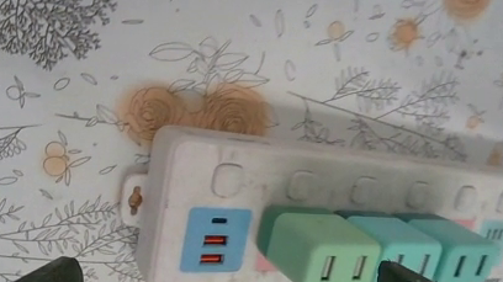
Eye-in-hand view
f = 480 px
- Which way, left or right in the camera's view, would the white power strip at column 199, row 169 move if kicked on the side turned away from the teal plug at column 314, row 246?
- Right
- A person stands across from the camera looking straight at it. To that person, is the teal plug at column 314, row 246 on the left or right side of the white power strip at column 199, row 169?
- Left
